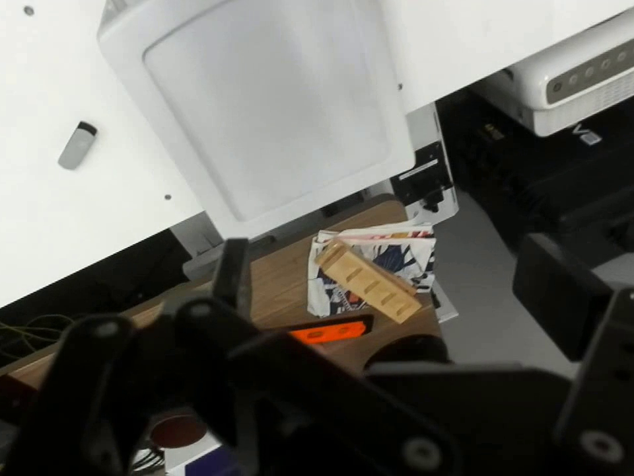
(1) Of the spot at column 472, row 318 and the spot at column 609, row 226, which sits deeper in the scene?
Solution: the spot at column 472, row 318
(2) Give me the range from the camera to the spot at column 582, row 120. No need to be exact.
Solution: 1197 mm
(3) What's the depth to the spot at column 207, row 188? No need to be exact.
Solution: 376 mm
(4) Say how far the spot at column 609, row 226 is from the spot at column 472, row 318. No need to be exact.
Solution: 395 mm
